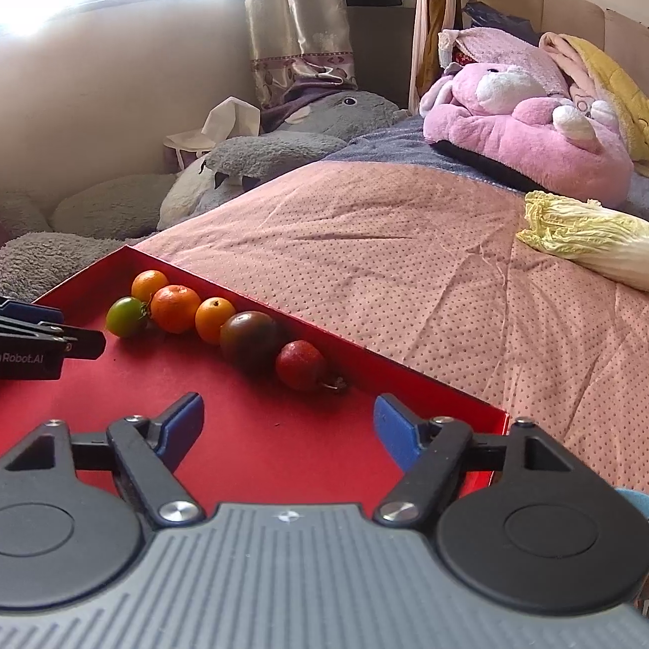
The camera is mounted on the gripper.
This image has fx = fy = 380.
Q: If the photo is trimmed a little at a time from the top, which of the small red fruit @ (301, 365) or the napa cabbage gets cut off first?
A: The napa cabbage
Q: From the camera's view, to catch the napa cabbage before it topples sideways into the dark brown tomato @ (248, 336), put the support on its left or right side?
A: Left
Q: Slicing the image top to bottom at a point between the napa cabbage and the green tomato @ (125, 316), would the napa cabbage be in the left or right half?
A: Right
Q: In pixel coordinates with the origin at the top-left and y increasing downward, which has the larger y value: the small red fruit @ (301, 365) or the napa cabbage?
A: The small red fruit
Q: Which border of the image, right or left, is nearer to the red tray @ (171, 380)?
A: Left
